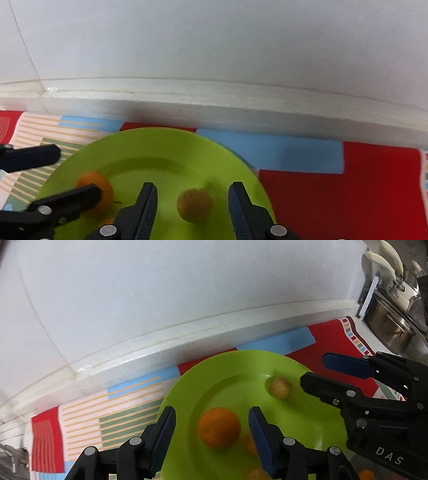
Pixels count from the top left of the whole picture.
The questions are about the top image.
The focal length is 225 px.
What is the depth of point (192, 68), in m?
0.213
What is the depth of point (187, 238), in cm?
16.3
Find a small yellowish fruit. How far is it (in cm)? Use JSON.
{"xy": [194, 204], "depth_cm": 16.0}
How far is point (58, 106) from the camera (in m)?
0.273
